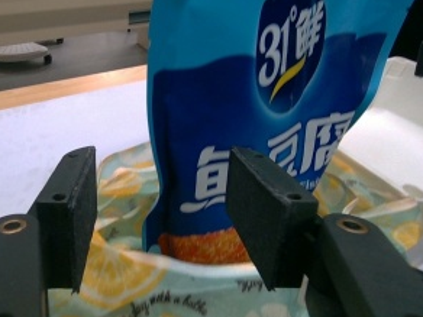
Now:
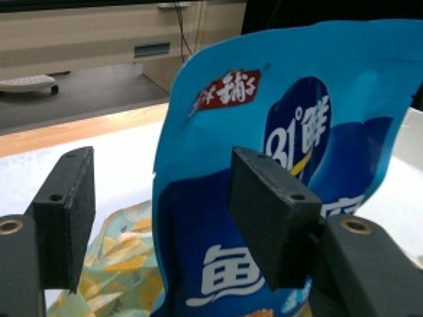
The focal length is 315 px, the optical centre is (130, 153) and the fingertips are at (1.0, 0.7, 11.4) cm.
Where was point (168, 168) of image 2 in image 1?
[162, 51]
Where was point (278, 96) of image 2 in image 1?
out of view
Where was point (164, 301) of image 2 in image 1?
[158, 204]
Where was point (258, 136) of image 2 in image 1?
[253, 28]
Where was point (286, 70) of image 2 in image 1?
out of view
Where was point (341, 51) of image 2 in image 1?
out of view
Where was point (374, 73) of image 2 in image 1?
out of view
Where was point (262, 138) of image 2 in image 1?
[257, 31]
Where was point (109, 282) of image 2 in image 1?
[106, 207]
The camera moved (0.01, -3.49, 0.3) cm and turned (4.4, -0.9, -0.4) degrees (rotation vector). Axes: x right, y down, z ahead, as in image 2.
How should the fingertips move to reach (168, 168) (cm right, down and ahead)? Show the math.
Same point in image 1: (162, 51)
Lens distortion: small
With the camera's turn undone = (162, 51) rotated by (-4.4, 0.9, 0.4) degrees = (167, 77)
Disparity in y = 77 - 168 = -91 px
Pixels from centre = 77 - 153 = -76 px
Depth = (focal length * move down - pixels from centre * move ahead) / disparity = (315 * (-3.49) - (-76) * 0.3) / (-91) = (-1099.35 - (-22.8)) / (-91) = -1076.55 / (-91) = 11.8 cm
Right of the camera = (x - centre x) * depth / focal length = (168 - 130) * 11.8 / 315 = 1.4 cm
Down from the camera = (y - centre y) * depth / focal length = (168 - 153) * 11.8 / 315 = 0.6 cm
From the fingertips = (right, down, depth) - fingertips = (1.4, 0.6, 11.8) - (1.0, 0.7, 11.4) = (0.4, -0.1, 0.4) cm
Would the fingertips close on that exact spot? maybe
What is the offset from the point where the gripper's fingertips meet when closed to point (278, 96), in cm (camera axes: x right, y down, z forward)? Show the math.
Same point in image 1: out of view, so can't triangulate
Estimated depth: about 13.6 cm
Right of the camera = (x - centre x) * depth / focal length = (278 - 130) * 13.6 / 315 = 6.4 cm
Down from the camera = (y - centre y) * depth / focal length = (96 - 153) * 13.6 / 315 = -2.5 cm
From the fingertips = (right, down, depth) - fingertips = (6.4, -2.5, 13.6) - (1.0, 0.7, 11.4) = (5.4, -3.2, 2.2) cm
Would the fingertips close on that exact spot? no
